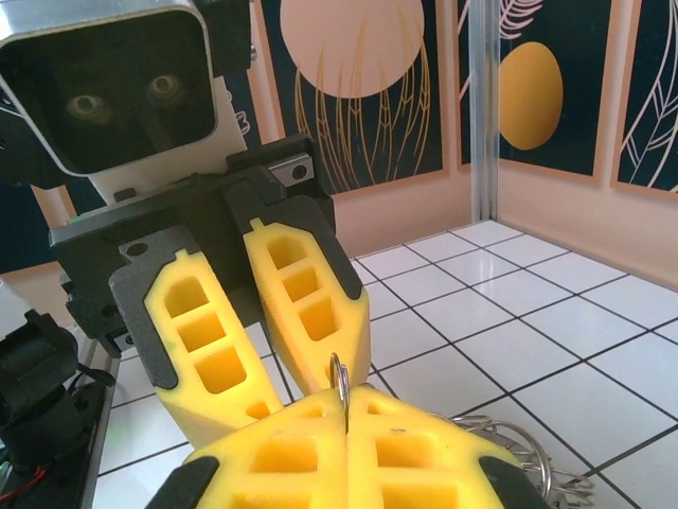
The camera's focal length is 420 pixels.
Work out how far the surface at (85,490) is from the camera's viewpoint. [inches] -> 15.1
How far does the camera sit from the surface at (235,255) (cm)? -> 15.3
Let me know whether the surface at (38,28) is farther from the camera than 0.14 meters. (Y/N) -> N
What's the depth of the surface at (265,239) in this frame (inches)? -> 5.0
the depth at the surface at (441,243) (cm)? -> 77.7
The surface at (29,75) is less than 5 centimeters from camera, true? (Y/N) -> N
